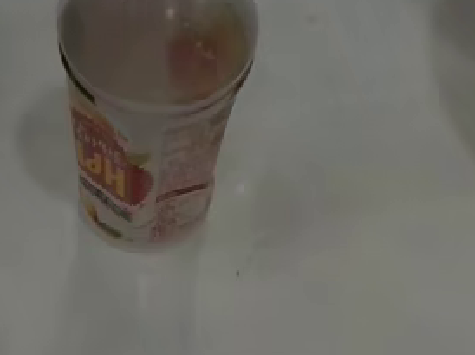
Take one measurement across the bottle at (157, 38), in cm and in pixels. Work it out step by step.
Actual size ≈ 6.5 cm
Endpoints: (59, 52), (256, 26)
Size in the image = sqrt((256 - 59)^2 + (52 - 26)^2) = 199 px
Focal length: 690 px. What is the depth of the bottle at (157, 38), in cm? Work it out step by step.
Distance from the camera = focal length * actual size / size in the image = 690 * 6.5 / 199 = 22.5 cm
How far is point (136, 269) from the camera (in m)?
0.348
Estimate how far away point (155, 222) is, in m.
0.313
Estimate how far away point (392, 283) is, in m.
0.359
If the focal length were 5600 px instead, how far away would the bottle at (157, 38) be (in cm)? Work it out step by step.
Distance from the camera = focal length * actual size / size in the image = 5600 * 6.5 / 199 = 182.9 cm
